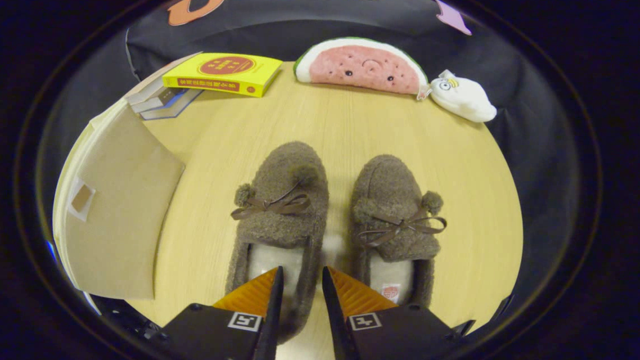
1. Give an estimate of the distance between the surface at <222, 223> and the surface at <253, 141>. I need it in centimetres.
15.3 cm
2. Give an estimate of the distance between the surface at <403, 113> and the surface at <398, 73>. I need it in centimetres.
11.1 cm
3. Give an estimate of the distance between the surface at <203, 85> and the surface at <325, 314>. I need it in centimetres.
50.4 cm
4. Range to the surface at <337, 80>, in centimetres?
34.1 cm
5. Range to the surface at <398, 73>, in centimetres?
30.0 cm
